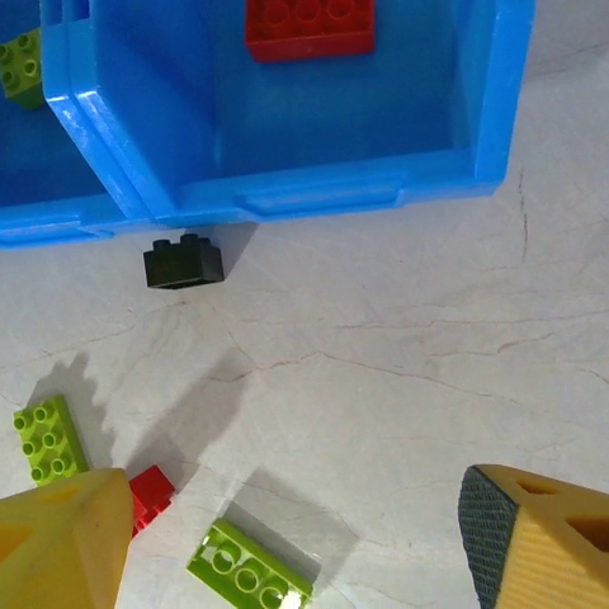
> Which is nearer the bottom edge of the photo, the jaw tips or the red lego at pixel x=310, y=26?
The jaw tips
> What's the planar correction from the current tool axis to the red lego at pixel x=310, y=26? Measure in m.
Right: 0.01 m, up: 0.09 m
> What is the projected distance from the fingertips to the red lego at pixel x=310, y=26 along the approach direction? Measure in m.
0.21 m
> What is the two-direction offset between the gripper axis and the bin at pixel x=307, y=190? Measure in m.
Right: 0.01 m, up: 0.02 m
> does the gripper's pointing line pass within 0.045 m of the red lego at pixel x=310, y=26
No
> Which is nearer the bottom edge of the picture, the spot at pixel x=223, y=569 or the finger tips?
The spot at pixel x=223, y=569
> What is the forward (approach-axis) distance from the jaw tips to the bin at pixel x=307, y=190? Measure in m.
0.15 m
